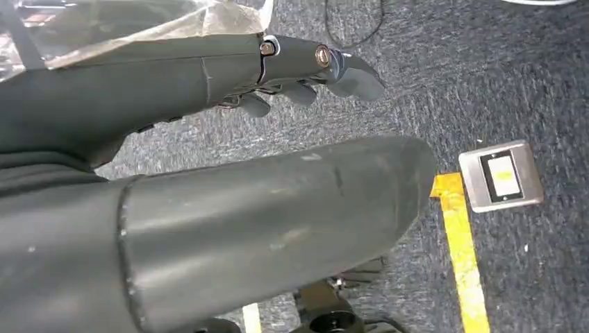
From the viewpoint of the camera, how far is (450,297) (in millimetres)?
558

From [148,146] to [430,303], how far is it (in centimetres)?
77.6

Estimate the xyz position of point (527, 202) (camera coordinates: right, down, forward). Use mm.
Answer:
(401, 61, 518)

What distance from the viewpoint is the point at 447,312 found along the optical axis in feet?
1.832

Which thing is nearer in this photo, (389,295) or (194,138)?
(389,295)

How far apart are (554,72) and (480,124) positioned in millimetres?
143

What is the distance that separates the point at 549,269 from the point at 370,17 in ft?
1.885

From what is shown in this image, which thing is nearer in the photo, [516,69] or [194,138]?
[516,69]

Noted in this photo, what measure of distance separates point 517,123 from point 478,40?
6.71 inches

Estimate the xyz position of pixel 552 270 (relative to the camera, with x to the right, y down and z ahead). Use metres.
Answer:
(0.434, 0.177, 0.505)

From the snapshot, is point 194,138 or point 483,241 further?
point 194,138

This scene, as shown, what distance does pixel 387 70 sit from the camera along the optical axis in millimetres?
603

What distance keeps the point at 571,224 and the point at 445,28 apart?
41.2cm

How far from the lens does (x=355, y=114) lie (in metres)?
0.625

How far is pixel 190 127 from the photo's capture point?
767 mm

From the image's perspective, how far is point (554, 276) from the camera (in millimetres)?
504

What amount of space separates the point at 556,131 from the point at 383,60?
329 millimetres

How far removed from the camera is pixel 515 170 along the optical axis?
20.66 inches

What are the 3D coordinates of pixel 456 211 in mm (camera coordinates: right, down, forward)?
(294, 82, 555)

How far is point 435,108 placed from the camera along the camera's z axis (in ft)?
1.873

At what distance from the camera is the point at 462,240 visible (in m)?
0.550
